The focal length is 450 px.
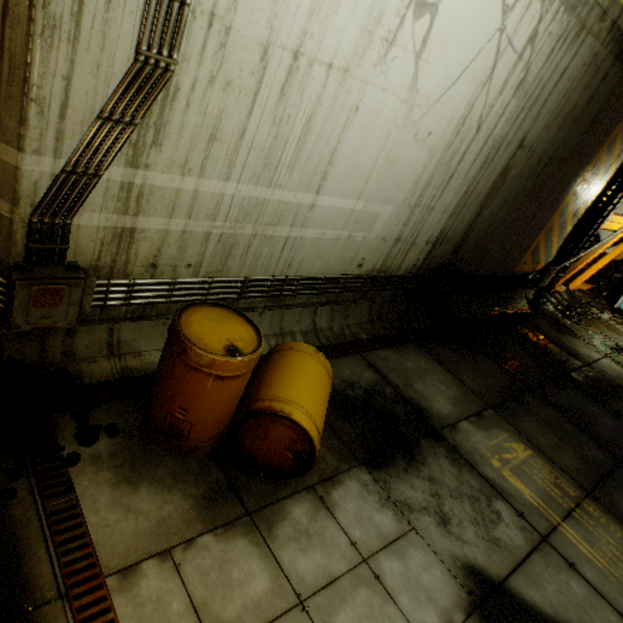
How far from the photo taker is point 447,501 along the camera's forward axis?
505 cm

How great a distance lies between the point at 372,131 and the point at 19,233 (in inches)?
146

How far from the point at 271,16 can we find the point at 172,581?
433 centimetres

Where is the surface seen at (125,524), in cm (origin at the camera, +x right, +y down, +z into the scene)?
(-141, 159, 334)

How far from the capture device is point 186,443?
392cm

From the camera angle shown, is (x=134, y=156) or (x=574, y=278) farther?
(x=574, y=278)

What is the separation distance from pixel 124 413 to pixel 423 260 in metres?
5.35

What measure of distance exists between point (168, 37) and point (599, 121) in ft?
26.9

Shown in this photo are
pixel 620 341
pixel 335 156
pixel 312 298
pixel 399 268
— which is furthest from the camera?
pixel 620 341

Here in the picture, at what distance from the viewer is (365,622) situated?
3587mm

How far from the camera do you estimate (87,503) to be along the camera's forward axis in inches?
131

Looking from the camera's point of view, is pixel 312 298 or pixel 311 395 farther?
pixel 312 298

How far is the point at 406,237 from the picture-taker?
6.91 metres

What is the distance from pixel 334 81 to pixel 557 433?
6026 mm

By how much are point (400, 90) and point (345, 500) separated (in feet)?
14.0

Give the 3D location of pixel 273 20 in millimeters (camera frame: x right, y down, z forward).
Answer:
(-324, -2358, 3566)

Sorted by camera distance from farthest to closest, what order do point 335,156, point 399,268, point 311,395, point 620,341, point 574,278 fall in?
point 574,278 > point 620,341 > point 399,268 > point 335,156 > point 311,395

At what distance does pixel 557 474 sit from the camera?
6344 millimetres

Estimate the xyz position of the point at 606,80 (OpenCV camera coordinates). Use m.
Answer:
(4.68, -3.73, 7.67)

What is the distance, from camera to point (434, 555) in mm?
4392

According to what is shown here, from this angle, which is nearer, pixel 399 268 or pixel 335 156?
pixel 335 156

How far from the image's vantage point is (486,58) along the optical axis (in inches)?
216

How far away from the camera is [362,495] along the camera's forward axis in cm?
459
